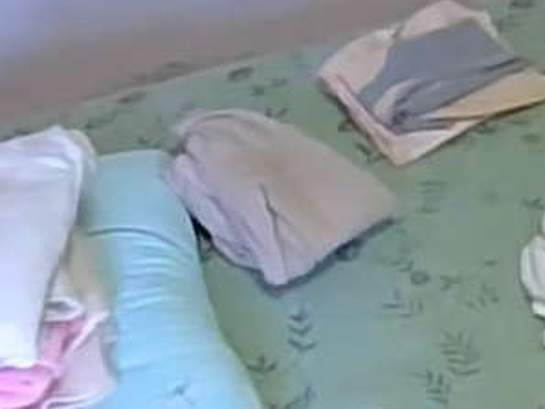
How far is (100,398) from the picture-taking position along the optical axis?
116.5 centimetres

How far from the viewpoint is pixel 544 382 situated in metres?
1.176

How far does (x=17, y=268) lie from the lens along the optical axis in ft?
3.619

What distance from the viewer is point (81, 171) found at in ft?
3.980

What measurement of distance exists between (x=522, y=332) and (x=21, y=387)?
1.682 feet

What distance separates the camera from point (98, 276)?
4.127 feet

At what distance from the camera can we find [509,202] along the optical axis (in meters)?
1.371

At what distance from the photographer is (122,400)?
1.159 m

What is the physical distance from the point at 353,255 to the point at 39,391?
39.6cm

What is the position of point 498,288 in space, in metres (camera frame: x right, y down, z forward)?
(0.255, 0.096, 1.283)

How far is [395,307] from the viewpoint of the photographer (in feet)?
4.251

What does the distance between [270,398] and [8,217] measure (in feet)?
1.068

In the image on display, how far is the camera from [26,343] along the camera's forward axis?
1086mm

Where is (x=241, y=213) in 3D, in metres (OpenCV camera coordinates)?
(-0.034, 0.010, 1.358)

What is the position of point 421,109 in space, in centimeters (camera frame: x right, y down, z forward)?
(19.1, -12.3, 146.5)

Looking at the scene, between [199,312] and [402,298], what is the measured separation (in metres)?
0.234
